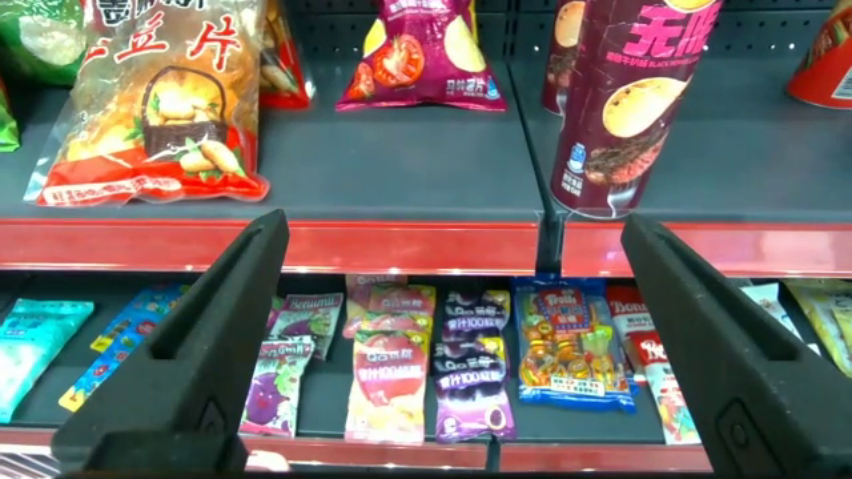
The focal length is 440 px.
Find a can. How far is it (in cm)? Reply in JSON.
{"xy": [643, 39], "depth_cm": 22.6}
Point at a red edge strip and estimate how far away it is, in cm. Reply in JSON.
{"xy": [770, 250], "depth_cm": 29.3}
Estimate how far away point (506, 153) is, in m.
0.369
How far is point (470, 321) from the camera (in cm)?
71.8
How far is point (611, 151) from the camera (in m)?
0.273
